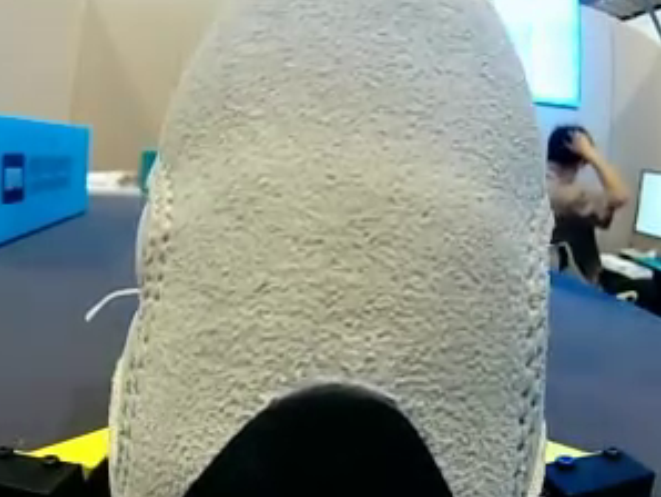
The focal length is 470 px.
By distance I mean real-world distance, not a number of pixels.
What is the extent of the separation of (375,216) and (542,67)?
1.895 metres

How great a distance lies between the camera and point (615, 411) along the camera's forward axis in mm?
191

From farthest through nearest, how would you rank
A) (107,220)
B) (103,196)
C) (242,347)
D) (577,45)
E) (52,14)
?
(52,14) > (577,45) > (103,196) > (107,220) > (242,347)

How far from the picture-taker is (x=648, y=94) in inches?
89.95

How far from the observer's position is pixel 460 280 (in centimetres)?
7.2

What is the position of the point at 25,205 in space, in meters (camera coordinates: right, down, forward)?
(-0.359, -0.052, 0.469)

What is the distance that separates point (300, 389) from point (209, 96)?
0.052 m

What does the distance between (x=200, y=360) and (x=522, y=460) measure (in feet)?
0.189

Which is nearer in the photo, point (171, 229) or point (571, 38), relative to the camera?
point (171, 229)

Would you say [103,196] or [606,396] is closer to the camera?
[606,396]

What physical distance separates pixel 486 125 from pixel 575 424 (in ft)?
0.547

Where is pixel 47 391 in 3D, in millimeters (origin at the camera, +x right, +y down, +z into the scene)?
(-122, 62, 170)

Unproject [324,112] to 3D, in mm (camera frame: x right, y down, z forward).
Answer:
(-1, -23, 76)

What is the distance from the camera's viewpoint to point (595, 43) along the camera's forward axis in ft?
6.958

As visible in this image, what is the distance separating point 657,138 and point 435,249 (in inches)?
123.64

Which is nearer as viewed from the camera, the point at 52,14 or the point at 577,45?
the point at 577,45

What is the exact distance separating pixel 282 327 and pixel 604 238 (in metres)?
2.734

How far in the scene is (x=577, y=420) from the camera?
186 mm

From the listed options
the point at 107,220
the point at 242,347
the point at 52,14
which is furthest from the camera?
the point at 52,14

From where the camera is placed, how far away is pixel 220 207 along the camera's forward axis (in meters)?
0.074

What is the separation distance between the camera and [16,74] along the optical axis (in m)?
2.031

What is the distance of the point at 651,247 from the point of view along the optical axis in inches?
89.70

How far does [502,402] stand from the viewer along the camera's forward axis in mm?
71
